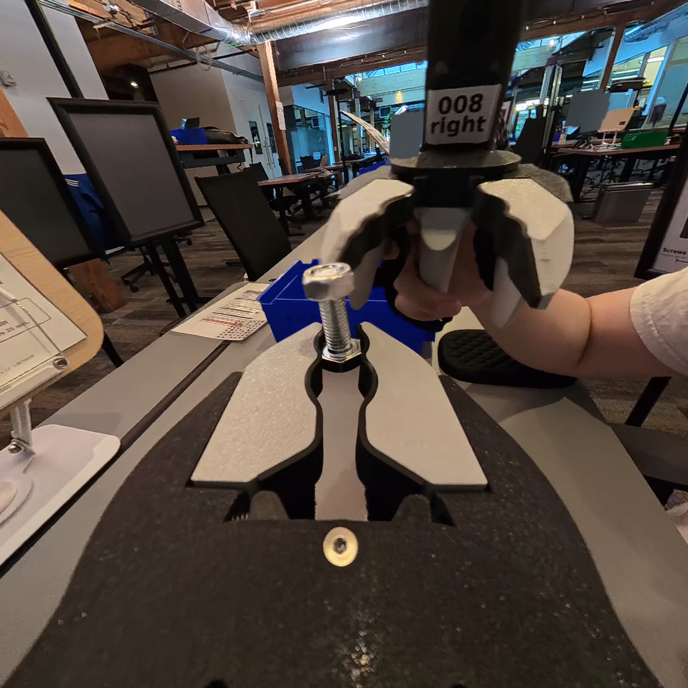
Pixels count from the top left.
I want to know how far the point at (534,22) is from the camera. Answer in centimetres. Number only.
434.1

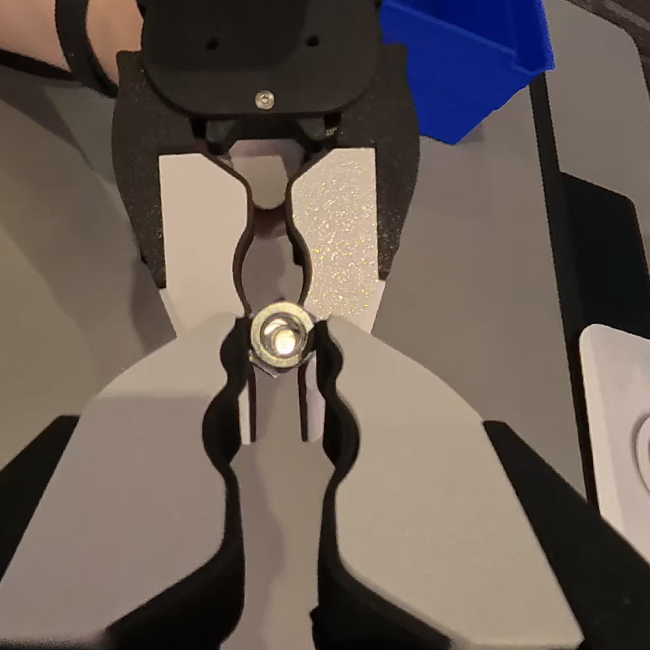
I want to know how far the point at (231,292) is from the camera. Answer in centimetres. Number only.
17.5

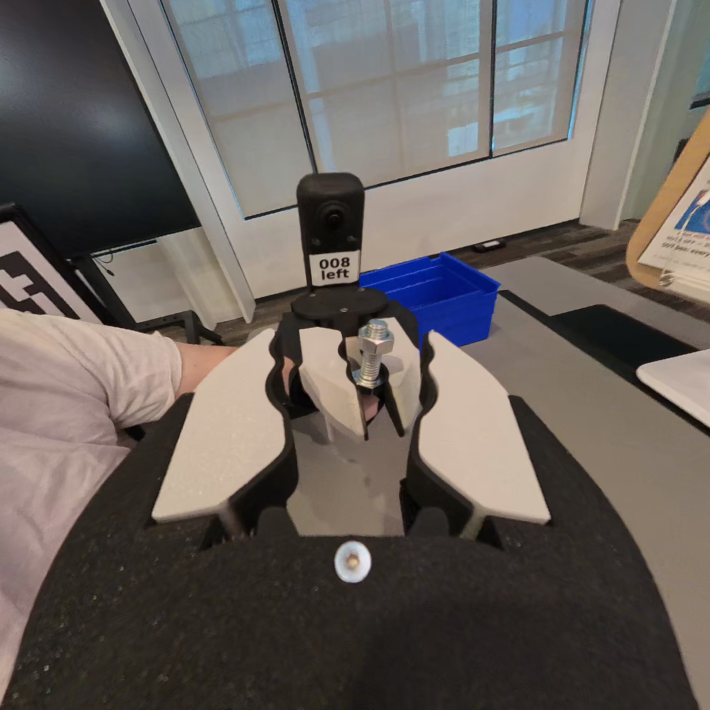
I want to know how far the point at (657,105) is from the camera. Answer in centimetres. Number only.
226.5

